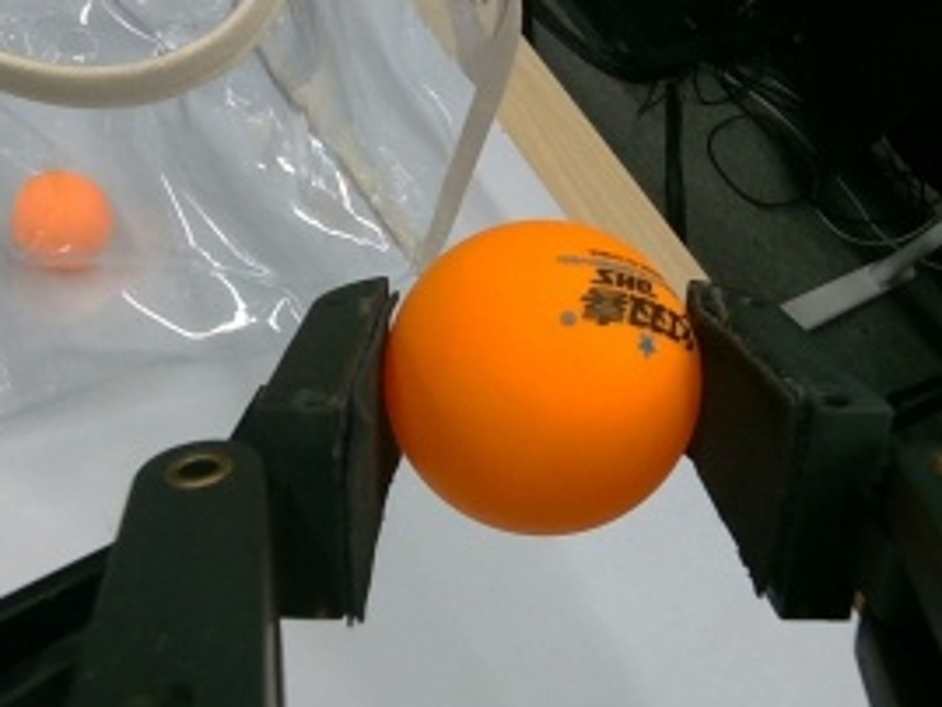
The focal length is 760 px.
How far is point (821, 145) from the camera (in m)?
1.65
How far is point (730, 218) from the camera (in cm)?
155.2
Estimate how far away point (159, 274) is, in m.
0.35
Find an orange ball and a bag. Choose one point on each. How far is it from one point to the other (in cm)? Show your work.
Orange ball: pixel (61, 204), depth ≈ 31.6 cm
Bag: pixel (232, 50), depth ≈ 16.9 cm
Difference across the image ≈ 12.0 cm
Depth difference = 31.6 - 16.9 = 14.7 cm
Total distance = √(difference across the image² + depth difference²) = √(12.0² + 14.7²) = 19.0 cm
